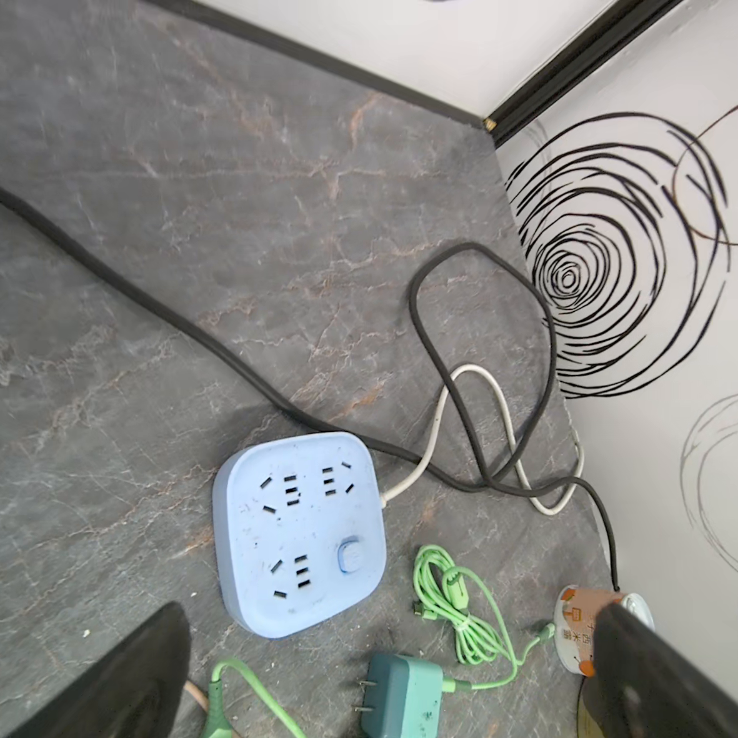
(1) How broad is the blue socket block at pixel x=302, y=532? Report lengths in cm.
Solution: 10.1 centimetres.
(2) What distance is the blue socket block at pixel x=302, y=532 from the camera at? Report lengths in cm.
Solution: 23.8 centimetres.
